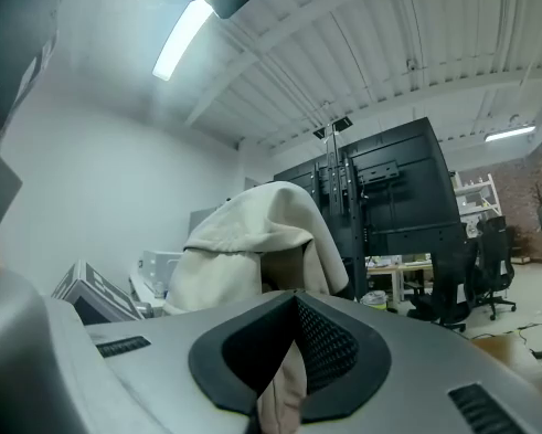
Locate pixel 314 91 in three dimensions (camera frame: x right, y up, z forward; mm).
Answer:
(564, 1792, 1943)

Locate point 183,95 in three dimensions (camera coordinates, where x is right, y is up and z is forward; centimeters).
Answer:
(-133.2, 172.3, 199.1)

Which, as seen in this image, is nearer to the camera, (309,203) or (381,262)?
(309,203)

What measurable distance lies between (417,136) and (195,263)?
3.820ft

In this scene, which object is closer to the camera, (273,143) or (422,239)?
(422,239)

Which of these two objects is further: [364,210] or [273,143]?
[273,143]

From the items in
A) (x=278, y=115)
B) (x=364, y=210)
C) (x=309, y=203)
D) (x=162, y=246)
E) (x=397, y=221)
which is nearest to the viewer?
(x=309, y=203)

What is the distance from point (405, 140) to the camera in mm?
713

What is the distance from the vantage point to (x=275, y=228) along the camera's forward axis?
0.650ft

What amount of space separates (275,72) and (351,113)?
1416mm

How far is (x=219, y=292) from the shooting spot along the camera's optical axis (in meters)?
0.209

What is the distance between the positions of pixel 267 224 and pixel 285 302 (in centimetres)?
11.2

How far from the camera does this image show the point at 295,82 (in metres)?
1.824

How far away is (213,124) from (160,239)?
6.661ft

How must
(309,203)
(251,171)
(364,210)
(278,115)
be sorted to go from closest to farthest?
(309,203) < (364,210) < (278,115) < (251,171)

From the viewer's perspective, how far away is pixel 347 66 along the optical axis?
149.0 centimetres

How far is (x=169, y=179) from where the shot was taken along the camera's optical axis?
2.122 metres

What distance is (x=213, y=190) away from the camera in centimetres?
258.1

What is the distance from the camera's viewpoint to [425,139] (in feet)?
2.065

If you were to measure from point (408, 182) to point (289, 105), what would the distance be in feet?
7.382

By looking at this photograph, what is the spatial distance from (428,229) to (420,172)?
0.302m

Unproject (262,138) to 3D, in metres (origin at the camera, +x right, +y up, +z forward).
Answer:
(-0.201, 1.522, 3.066)

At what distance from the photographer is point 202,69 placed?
1.617 metres
